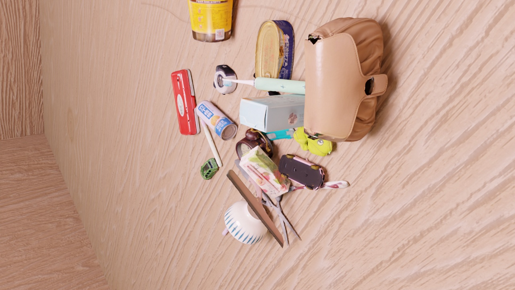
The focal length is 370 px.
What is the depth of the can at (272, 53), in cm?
78.8
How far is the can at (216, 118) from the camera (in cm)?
101.0
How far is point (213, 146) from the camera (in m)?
1.076
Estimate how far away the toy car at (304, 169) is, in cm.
80.4
